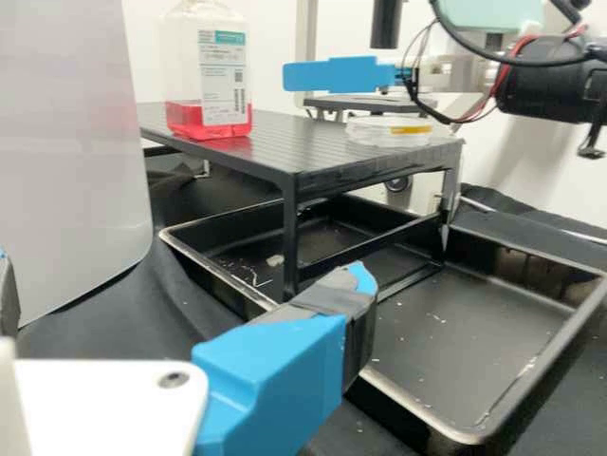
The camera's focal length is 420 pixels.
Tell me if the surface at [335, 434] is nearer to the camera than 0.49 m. yes
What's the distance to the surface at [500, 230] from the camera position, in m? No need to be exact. 0.61 m
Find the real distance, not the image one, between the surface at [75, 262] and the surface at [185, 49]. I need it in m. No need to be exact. 0.23 m
